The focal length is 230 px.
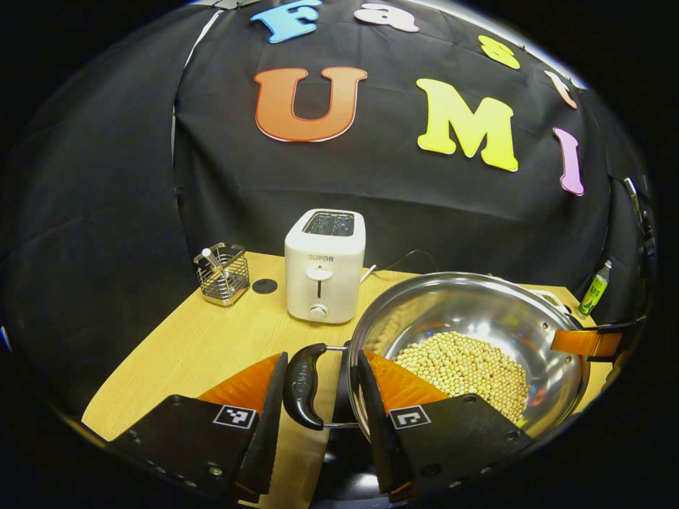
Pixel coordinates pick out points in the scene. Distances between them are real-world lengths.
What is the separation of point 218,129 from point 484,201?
81.7 centimetres

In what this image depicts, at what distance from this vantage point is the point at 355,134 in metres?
0.52

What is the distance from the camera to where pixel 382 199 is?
590mm

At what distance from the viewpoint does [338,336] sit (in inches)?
13.62

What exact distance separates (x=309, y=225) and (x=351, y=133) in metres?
0.34

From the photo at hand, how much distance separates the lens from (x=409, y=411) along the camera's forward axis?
65mm

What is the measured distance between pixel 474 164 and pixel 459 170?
6.1 cm

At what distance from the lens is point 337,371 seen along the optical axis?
27.4cm

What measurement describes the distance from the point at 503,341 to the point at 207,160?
2.716ft

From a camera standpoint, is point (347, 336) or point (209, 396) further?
point (347, 336)

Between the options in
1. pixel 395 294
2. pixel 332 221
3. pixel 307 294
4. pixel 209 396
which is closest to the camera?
pixel 209 396

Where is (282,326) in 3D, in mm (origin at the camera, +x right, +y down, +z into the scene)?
(-95, 138, 355)

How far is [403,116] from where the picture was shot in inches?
19.15

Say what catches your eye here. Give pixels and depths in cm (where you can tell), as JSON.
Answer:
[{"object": "toaster", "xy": [325, 265], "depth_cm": 31.8}, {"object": "dark cooktop", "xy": [345, 463]}]

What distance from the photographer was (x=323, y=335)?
344 mm

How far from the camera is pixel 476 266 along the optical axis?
0.62m

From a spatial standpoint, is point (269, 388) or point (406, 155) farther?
point (406, 155)

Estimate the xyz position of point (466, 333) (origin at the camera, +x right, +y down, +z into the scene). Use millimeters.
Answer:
(169, 116, 247)
